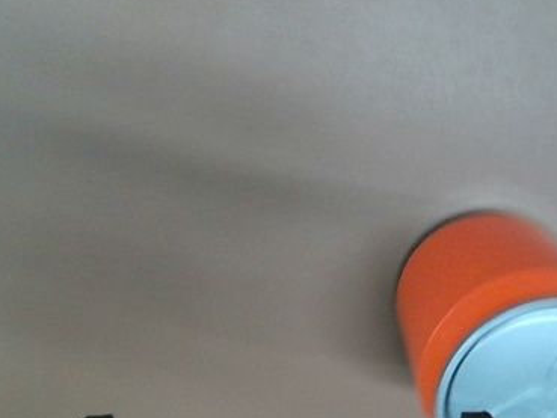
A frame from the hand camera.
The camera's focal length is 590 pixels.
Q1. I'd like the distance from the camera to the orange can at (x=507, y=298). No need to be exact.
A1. 41 cm

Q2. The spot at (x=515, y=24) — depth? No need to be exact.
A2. 53 cm

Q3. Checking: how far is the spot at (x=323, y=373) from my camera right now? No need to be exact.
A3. 65 cm

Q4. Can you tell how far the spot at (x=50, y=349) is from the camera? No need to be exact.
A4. 68 cm

